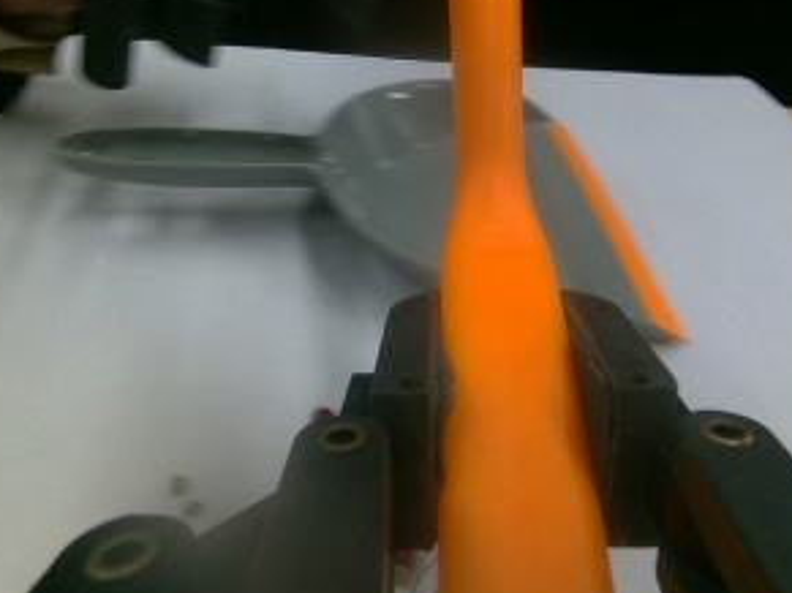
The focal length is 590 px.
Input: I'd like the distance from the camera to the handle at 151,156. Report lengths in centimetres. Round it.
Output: about 24 cm
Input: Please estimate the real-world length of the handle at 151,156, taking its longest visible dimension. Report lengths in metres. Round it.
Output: about 0.10 m
